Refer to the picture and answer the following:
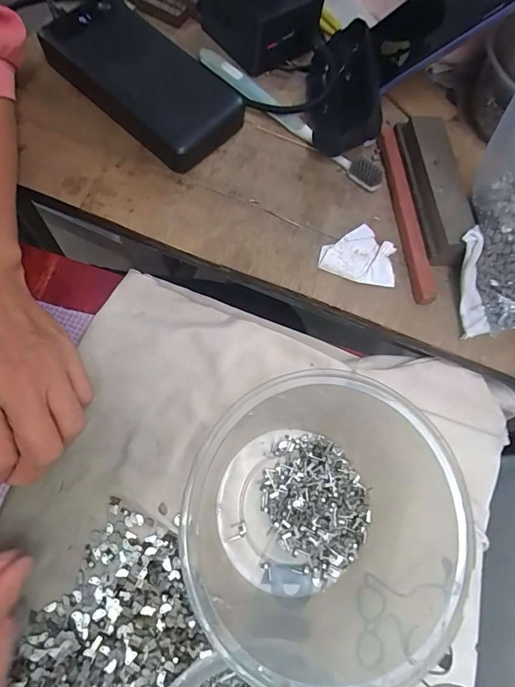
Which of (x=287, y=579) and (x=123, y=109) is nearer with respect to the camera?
(x=287, y=579)

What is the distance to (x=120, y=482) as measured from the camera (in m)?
0.259

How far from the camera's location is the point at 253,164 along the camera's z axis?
0.311 metres

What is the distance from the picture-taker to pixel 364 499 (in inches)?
10.98

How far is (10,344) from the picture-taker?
0.219m

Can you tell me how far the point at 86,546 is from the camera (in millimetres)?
247

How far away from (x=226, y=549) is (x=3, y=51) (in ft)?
1.155

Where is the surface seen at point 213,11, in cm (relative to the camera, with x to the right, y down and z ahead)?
(-3.5, -26.2, 31.6)

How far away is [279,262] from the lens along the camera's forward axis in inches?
11.42

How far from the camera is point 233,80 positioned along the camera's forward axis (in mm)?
323

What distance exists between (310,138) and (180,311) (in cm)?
17.0

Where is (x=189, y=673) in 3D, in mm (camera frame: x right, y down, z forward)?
(-36, 176, 231)

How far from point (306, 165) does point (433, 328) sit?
15.5 cm

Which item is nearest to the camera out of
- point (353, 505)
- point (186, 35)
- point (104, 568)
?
point (104, 568)

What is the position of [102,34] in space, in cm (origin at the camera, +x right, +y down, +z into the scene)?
(-11.8, -23.6, 30.6)

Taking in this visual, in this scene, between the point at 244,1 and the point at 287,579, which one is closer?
the point at 287,579

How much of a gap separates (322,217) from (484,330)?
0.454 feet

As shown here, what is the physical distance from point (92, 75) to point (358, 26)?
205 millimetres

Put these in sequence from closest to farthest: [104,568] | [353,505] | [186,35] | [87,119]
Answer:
[104,568] → [353,505] → [87,119] → [186,35]

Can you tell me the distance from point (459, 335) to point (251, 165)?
0.640 ft

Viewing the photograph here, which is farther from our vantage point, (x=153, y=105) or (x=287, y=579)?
(x=153, y=105)

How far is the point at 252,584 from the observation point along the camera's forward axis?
10.25 inches

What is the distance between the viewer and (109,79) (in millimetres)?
297
